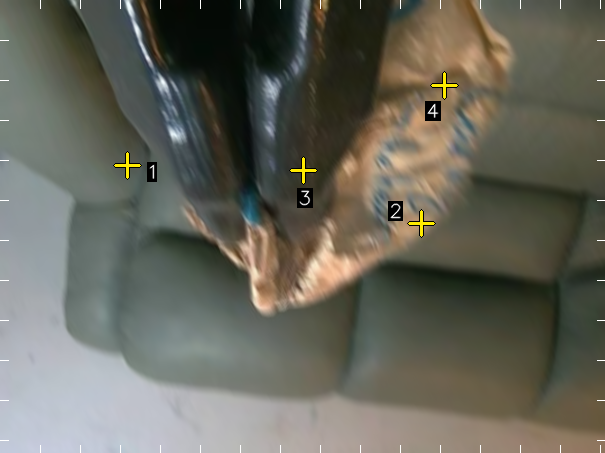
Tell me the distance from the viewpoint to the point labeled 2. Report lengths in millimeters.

The depth is 136 millimetres.

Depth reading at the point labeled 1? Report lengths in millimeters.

Estimated at 973 millimetres.

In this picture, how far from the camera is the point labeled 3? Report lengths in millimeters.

67 millimetres, roughly.

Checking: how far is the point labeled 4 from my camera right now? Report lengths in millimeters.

It's about 110 millimetres away.

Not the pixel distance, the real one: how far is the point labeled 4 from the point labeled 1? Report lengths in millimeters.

Roughly 952 millimetres in a straight line.

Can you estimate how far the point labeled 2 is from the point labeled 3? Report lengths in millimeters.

It's about 78 millimetres.

